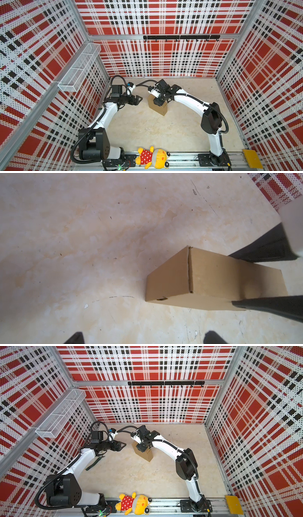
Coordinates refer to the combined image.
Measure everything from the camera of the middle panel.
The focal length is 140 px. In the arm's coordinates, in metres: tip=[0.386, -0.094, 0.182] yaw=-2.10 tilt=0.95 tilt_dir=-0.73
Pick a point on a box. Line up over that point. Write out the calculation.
Box: at (212, 279)
Spot straight below the gripper: (115, 337)
Offset right in the picture ≈ 0.083 m
Offset up in the picture ≈ 0.053 m
Picture right, in the arm's axes = (cos(yaw), sin(yaw)) = (cos(-2.10), sin(-2.10)) = (-0.505, -0.863)
Picture up, in the arm's axes = (-sin(yaw), cos(yaw)) = (0.863, -0.505)
Move = offset right × picture right + offset up × picture up = 0.083 × (-0.505, -0.863) + 0.053 × (0.863, -0.505) = (0.004, -0.098) m
Target = tip + move = (0.386, -0.094) + (0.004, -0.098) = (0.390, -0.192) m
Distance to move = √(0.004² + (-0.098)²) = 0.098 m
Lined up before moving (within 0.02 m)? 0.098 ≥ 0.02, so no
